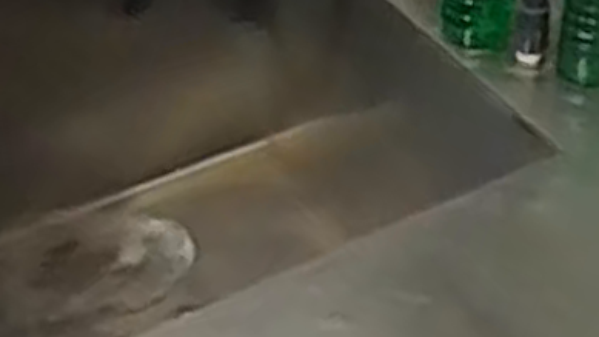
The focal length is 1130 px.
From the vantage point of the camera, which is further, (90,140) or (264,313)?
(90,140)

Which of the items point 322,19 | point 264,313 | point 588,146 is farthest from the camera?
point 322,19

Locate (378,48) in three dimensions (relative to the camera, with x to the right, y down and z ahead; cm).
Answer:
(8.3, -12.7, 119.2)

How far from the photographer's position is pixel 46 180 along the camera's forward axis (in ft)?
4.35

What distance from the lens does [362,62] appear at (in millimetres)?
1219

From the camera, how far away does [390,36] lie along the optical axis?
116.9 centimetres

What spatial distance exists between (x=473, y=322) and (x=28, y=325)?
63.7 cm

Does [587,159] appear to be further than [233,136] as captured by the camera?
No

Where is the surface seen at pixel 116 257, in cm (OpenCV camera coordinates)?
(-19.5, 9.5, 124.8)

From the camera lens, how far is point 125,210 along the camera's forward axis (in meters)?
1.31

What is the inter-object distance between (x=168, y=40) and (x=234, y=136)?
0.457 feet

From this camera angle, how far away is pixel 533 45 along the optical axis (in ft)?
3.01

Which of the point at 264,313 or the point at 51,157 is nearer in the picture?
the point at 264,313

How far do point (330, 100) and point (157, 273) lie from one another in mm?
266

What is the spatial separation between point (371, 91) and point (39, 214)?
0.41 metres

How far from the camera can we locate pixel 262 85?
4.316ft

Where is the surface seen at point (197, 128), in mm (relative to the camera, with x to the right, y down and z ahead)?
(-118, -47, 1338)

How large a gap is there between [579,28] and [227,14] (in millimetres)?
495

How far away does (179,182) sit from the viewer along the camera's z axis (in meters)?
1.32

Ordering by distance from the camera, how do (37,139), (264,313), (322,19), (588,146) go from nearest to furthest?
(264,313), (588,146), (322,19), (37,139)

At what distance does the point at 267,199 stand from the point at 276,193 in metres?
0.01

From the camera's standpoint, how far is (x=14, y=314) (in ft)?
4.04

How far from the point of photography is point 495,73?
37.88 inches
